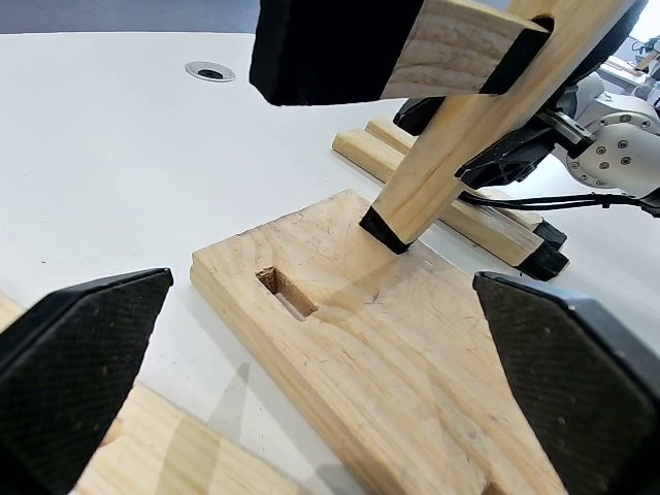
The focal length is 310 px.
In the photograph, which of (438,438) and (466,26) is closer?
(466,26)

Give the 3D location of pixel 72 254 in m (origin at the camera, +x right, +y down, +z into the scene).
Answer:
(-0.145, -0.006, 0.176)

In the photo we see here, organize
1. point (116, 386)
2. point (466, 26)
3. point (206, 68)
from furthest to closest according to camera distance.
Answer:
point (206, 68)
point (466, 26)
point (116, 386)

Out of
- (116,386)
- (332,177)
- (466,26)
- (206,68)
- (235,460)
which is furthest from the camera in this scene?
(206,68)

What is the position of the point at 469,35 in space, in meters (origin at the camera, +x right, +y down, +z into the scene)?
(0.049, -0.080, 0.109)

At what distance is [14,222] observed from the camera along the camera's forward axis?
0.590ft

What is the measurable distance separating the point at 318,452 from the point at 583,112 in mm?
302

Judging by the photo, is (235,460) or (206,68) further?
(206,68)

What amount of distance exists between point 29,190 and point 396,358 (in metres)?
0.248

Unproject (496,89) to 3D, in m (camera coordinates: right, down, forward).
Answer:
(0.075, -0.079, 0.142)

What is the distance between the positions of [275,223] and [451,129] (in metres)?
0.114

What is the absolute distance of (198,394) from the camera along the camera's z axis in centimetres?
14.5

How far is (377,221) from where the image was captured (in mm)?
213

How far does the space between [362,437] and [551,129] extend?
0.610ft

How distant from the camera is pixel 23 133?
0.233 meters

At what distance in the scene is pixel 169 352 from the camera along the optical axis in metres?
0.155

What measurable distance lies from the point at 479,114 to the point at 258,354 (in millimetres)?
163

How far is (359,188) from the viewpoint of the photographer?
0.302 m

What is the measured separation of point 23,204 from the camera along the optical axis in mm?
190

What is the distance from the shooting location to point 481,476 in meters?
0.127

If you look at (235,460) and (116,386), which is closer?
(116,386)

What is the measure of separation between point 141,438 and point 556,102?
0.258 meters

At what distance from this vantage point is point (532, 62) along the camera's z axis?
14.1cm
